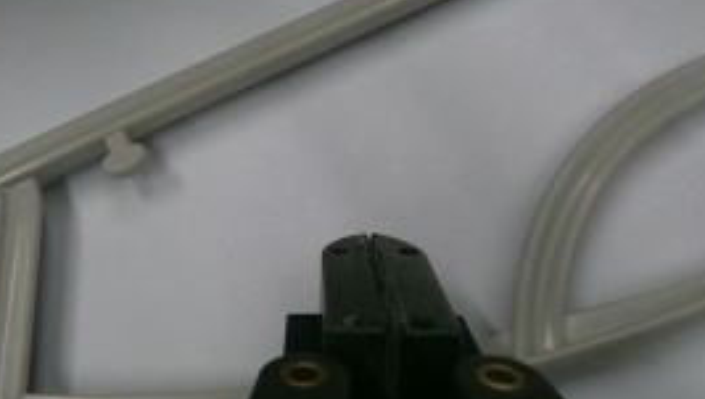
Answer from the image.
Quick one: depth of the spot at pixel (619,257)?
5.4 in
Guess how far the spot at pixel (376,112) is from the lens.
6.1 in
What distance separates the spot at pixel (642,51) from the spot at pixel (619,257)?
2.2 in
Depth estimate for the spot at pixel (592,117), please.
5.9 in
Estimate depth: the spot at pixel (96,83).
6.4 in
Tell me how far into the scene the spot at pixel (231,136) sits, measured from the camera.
6.1 in
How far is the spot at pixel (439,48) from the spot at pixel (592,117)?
1.7 in
